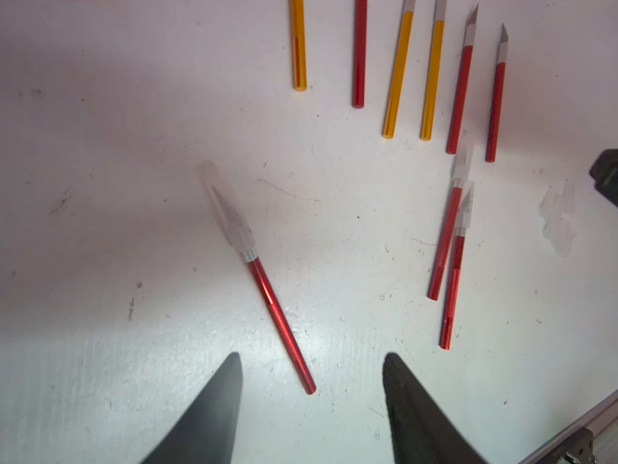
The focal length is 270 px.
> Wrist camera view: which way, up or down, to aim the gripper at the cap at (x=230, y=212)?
Up.
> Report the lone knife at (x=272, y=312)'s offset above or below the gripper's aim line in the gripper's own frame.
32 mm down.
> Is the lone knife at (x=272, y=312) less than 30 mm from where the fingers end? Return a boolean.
False
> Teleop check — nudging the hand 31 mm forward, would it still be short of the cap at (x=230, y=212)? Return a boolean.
True
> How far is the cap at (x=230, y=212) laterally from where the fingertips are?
46 mm left.
